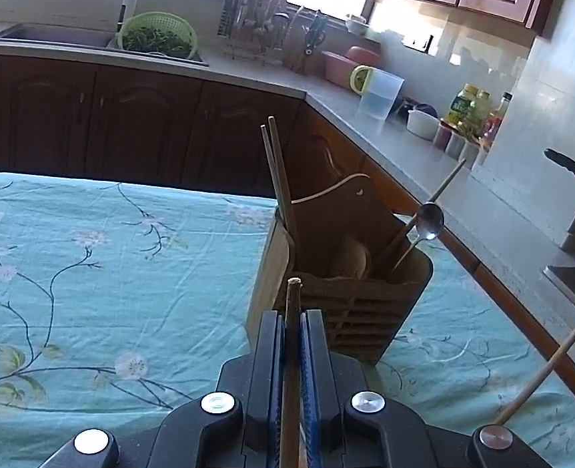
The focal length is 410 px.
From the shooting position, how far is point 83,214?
492 mm

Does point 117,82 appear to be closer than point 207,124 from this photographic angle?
Yes

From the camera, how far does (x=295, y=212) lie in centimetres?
36.9

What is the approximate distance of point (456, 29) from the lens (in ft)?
4.678

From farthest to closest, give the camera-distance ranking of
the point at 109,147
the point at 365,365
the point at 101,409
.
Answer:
the point at 109,147 → the point at 365,365 → the point at 101,409

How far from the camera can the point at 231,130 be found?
4.522ft

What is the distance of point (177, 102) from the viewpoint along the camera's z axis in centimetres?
125.7

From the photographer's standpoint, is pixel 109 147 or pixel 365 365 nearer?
pixel 365 365

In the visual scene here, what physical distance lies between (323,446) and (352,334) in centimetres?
33.6

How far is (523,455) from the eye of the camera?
55 mm

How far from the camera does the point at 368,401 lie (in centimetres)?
7.3

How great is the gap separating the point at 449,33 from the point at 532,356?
141.3 cm

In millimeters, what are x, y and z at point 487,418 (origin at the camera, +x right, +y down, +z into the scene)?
(226, 211, 393)

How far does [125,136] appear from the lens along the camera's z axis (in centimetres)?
126.3

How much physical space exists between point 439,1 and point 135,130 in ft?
3.618

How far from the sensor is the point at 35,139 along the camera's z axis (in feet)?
3.765

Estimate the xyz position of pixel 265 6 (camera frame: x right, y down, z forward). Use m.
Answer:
(-0.093, -0.922, 1.485)

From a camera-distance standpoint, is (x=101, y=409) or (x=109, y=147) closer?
(x=101, y=409)

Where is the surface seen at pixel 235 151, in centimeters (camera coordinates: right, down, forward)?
(-18.6, -29.2, 142.7)

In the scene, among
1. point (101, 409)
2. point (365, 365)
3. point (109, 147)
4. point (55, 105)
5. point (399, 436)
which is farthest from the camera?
point (109, 147)

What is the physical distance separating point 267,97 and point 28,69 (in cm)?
81.3

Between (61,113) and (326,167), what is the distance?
34.34 inches

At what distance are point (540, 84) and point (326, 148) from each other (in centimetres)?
66.4
